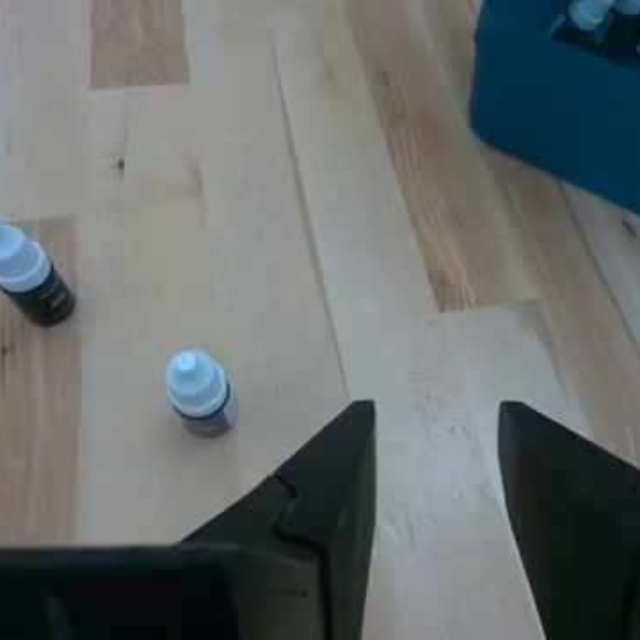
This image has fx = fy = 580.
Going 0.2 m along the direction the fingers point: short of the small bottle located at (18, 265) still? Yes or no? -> No
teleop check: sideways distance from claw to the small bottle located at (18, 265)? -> Left: 128 mm
